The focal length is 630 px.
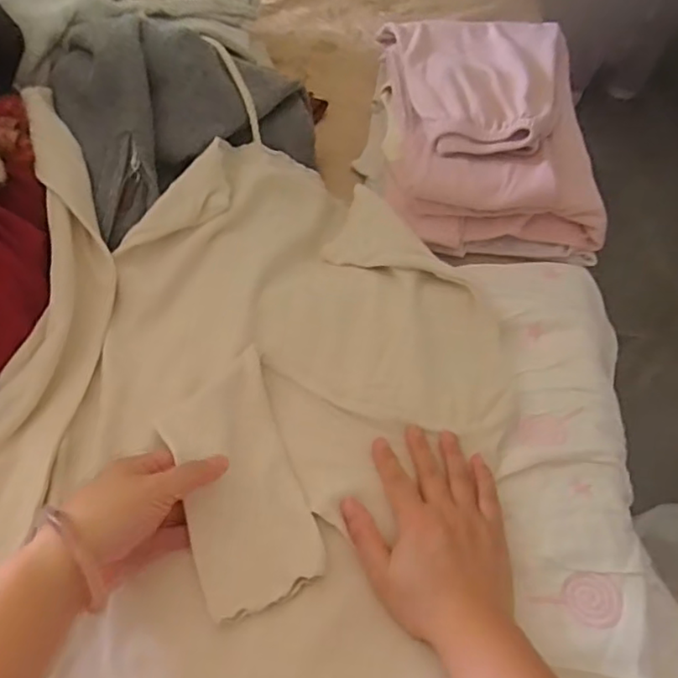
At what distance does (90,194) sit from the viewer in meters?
0.566

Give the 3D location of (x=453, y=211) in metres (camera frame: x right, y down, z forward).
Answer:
(0.113, -0.127, 0.627)

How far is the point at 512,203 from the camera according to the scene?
0.607 meters

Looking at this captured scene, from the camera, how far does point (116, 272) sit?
1.854ft

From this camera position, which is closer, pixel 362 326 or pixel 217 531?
pixel 217 531

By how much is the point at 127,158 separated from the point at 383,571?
1.366 feet

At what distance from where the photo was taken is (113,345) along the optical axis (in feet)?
1.782

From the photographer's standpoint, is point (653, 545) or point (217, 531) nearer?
point (217, 531)

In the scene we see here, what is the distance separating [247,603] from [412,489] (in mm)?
139

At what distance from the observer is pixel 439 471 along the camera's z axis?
470 mm

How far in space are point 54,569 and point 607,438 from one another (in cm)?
39.9

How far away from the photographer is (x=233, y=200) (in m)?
0.598

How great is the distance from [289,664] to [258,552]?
7.2 cm

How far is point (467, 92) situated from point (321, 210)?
20.0 cm

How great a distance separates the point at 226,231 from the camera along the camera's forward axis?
1.930ft

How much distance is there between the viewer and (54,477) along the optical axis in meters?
0.464

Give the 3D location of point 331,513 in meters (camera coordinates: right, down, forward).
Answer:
(-0.005, 0.125, 0.452)

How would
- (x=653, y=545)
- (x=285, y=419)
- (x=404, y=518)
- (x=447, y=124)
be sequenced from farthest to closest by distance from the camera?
(x=653, y=545) → (x=447, y=124) → (x=285, y=419) → (x=404, y=518)

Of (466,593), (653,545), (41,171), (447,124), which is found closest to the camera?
(466,593)

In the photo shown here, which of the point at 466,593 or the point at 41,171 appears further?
the point at 41,171

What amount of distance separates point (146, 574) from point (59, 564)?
0.081 meters

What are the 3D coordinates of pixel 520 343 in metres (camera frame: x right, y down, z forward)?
(0.158, 0.004, 0.552)

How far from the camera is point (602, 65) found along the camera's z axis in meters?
1.471
